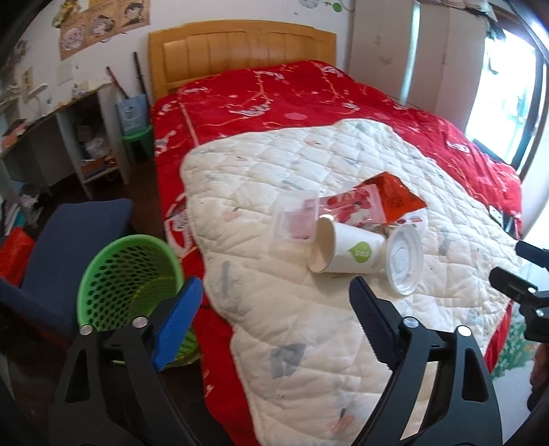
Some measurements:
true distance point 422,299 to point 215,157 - 19.4 inches
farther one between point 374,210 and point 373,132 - point 373,132
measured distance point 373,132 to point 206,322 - 30.4 inches
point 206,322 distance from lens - 10.7 inches
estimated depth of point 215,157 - 18.4 inches
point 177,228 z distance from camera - 16.5 inches
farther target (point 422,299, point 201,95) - point 201,95
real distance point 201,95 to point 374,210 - 46.0 inches
